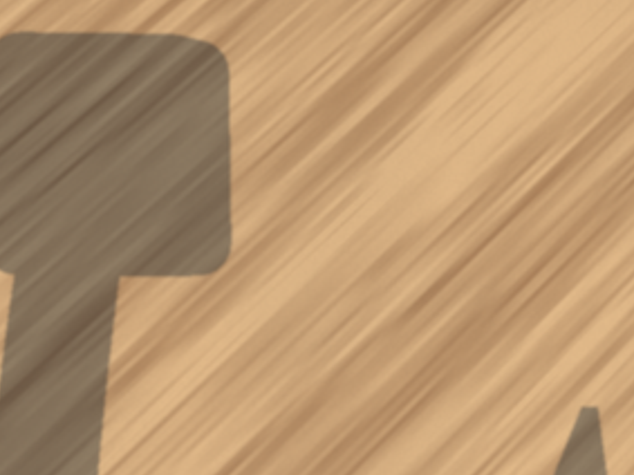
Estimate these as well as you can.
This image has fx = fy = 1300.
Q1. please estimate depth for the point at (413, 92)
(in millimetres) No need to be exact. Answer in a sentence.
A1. It's about 227 millimeters away.

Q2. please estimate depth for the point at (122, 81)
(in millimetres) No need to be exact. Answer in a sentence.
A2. It's about 222 millimeters away.

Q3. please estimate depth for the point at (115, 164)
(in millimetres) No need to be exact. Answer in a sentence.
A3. It's about 220 millimeters away.

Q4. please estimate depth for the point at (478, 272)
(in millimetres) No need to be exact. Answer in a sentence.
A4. It's about 222 millimeters away.

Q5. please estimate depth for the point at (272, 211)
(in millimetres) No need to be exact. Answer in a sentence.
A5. It's about 221 millimeters away.

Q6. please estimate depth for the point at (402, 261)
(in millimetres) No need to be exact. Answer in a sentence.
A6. It's about 222 millimeters away.

